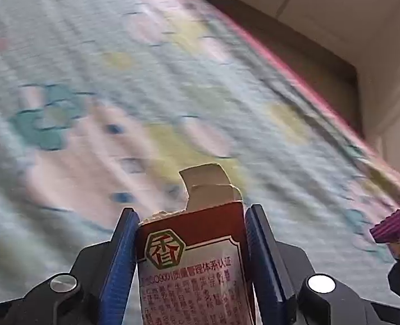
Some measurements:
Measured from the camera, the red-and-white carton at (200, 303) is 0.102 metres away.
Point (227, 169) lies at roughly 0.200 metres from the camera.
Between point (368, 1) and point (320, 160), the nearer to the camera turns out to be point (320, 160).
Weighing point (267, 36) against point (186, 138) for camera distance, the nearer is point (186, 138).
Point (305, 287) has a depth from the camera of 0.079 metres.
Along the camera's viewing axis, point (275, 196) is 0.203 metres out.
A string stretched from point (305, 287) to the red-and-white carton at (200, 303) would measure 0.037 metres.
